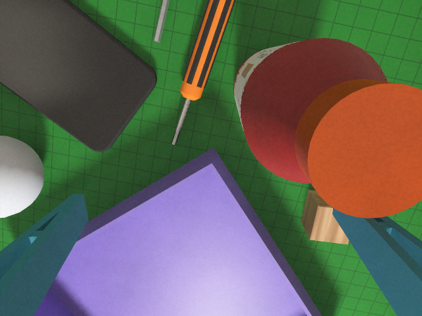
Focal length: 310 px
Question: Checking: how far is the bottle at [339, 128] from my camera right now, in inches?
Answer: around 2.6 in

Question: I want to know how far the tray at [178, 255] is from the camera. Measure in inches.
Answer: around 10.2 in

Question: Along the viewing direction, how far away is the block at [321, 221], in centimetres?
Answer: around 21.7 cm

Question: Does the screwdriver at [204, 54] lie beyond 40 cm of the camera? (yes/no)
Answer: no

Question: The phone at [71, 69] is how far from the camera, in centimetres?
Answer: around 21.1 cm

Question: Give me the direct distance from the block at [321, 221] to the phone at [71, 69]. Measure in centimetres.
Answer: around 19.9 cm

